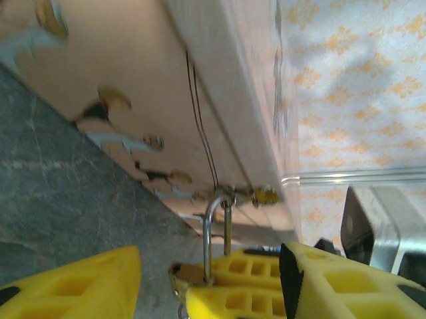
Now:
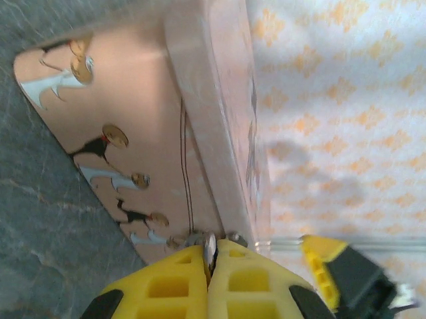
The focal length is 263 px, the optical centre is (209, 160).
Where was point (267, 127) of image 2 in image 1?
[292, 48]
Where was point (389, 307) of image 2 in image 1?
out of view
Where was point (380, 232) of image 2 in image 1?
[420, 161]
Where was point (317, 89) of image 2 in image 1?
out of view
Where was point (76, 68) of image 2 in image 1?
moved
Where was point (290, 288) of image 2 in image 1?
on the gripper
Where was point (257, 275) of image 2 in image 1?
on the gripper
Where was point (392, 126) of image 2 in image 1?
out of view
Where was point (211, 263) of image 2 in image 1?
on the gripper
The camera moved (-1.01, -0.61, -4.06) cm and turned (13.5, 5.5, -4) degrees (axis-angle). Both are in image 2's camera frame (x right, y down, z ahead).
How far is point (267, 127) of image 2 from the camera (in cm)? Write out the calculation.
Match in image 1: (292, 48)
Lens distortion: small
With the camera's turn undone = (292, 48) rotated by (-13.5, -5.5, 4) degrees = (265, 122)
Shift in y = 122 − 127 = -5 px, too small to triangulate
Estimated depth ≈ 58.1 cm
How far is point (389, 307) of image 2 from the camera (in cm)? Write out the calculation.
Match in image 1: out of view, so can't triangulate
Estimated depth ≈ 22.1 cm
